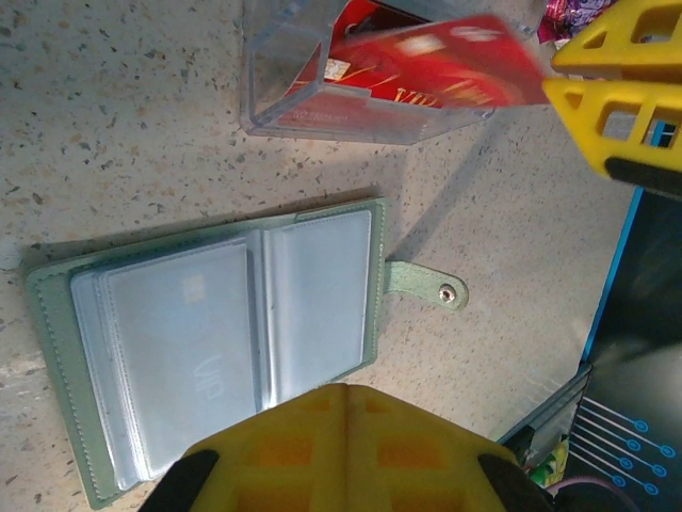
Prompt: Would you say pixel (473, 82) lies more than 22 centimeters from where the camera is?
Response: no

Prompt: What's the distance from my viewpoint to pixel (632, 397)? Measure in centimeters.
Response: 62.8 centimeters

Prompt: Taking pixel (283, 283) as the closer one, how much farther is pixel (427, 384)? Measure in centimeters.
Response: 13.6 centimeters

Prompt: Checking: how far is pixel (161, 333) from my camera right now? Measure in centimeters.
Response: 15.5 centimeters

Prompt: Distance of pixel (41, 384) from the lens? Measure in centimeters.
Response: 14.2 centimeters

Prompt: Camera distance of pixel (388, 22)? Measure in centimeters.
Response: 13.5 centimeters

